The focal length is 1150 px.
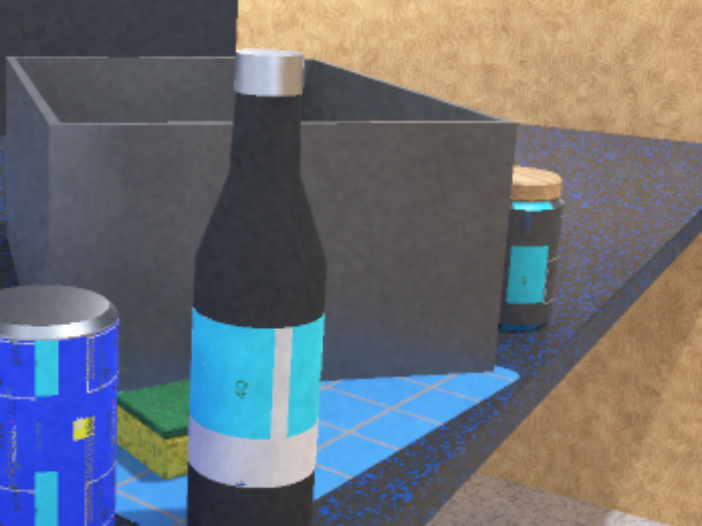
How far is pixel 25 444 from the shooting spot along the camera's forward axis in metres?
0.467

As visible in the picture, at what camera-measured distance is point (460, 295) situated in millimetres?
777

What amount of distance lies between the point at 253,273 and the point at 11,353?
4.23 inches

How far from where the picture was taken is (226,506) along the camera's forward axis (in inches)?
20.52

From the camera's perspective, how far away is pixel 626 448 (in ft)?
6.566

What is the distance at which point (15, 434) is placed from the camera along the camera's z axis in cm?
46.6

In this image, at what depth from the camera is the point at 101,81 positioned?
104.1cm

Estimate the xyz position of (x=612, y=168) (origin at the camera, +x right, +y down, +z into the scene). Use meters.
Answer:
(0.342, -0.127, 1.589)

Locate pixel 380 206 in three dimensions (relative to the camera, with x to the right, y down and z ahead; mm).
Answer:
(18, -36, 740)

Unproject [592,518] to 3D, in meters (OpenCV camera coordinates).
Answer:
(0.390, 0.420, 1.995)

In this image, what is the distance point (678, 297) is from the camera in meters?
1.910

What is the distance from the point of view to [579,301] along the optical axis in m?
0.979

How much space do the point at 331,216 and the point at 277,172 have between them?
0.236 meters

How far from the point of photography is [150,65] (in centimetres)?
105.3
